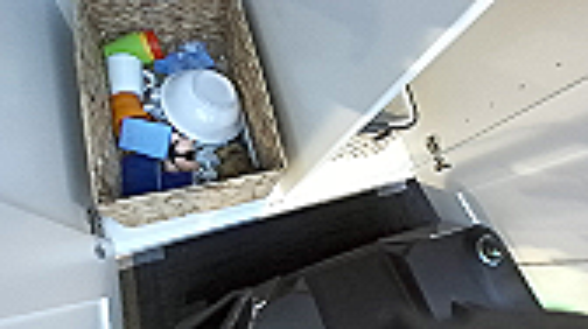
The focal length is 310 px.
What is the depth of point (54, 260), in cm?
38.1
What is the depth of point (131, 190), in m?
0.616
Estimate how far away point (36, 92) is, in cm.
45.6
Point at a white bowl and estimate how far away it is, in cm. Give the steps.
Location: (201, 106)
Opposite edges: (162, 106), (239, 106)
Apparent span = 239 − 162 = 77 px
Actual span ≈ 15.4 cm
Depth = focal length × actual span / apparent span = 310 × 15.4 / 77 = 62.0 cm
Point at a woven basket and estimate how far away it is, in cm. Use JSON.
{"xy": [183, 22], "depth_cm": 71.3}
